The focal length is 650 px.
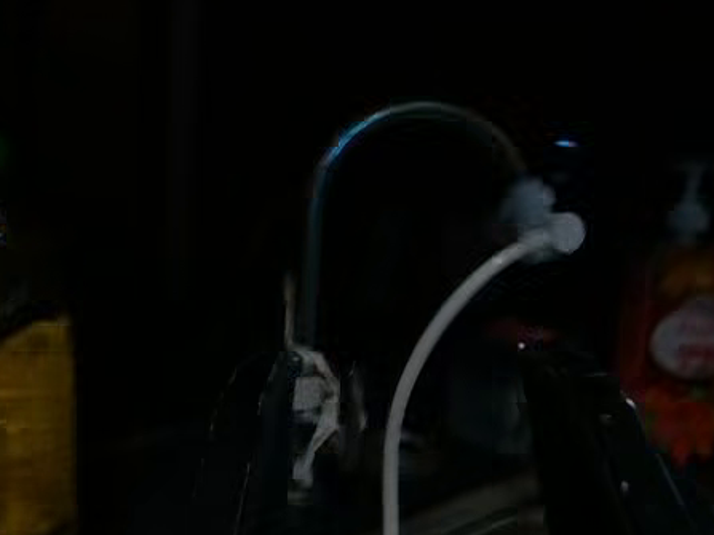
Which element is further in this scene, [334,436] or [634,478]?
[334,436]

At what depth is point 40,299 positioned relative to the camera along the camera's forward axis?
0.332 m

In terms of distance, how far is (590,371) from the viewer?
8.8 centimetres

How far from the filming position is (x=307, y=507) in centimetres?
47.2

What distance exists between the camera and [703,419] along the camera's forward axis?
578 millimetres

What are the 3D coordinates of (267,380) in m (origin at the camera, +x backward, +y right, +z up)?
(-0.085, -0.012, -0.015)

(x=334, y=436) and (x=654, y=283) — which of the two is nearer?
(x=334, y=436)

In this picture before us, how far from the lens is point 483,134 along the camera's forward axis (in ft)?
1.479

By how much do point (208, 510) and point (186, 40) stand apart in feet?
1.338

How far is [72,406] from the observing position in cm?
35.3

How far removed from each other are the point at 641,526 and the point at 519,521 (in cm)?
51.6

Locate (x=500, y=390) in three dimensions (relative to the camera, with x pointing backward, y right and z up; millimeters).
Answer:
(-575, 126, -108)

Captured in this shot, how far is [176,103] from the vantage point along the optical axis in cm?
42.6

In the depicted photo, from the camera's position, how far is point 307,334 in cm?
45.2

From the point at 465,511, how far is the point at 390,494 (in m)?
0.100

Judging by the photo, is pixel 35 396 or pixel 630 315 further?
pixel 630 315

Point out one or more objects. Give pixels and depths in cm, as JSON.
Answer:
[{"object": "curved tap", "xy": [379, 118], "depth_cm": 42.7}]

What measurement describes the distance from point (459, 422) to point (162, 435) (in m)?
0.273
